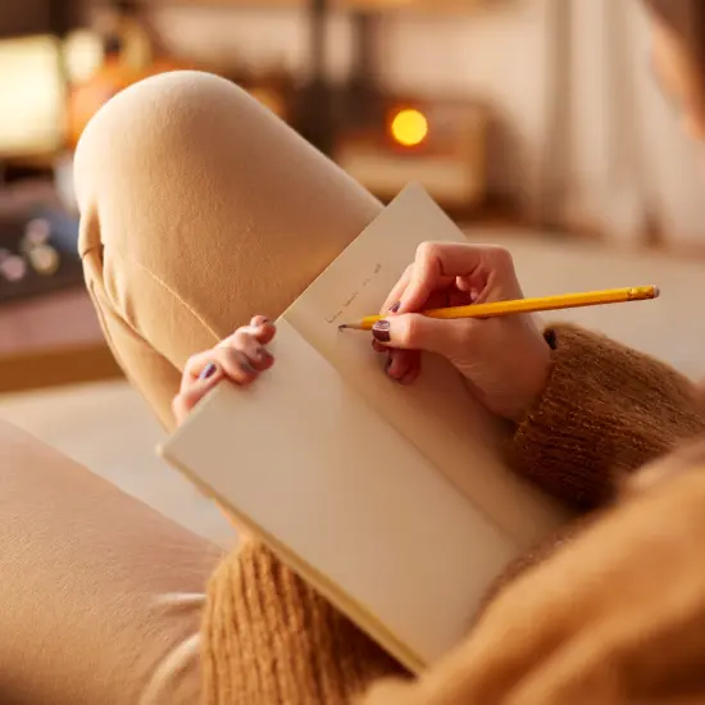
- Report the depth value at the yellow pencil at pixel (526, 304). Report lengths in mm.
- 906 mm
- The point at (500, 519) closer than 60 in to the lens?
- yes
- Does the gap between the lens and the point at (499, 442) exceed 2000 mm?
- no
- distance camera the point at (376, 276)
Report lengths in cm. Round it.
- 96 cm
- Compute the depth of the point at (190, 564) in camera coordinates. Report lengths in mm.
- 940 mm
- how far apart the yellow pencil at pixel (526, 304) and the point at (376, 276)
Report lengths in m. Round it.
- 0.10 m
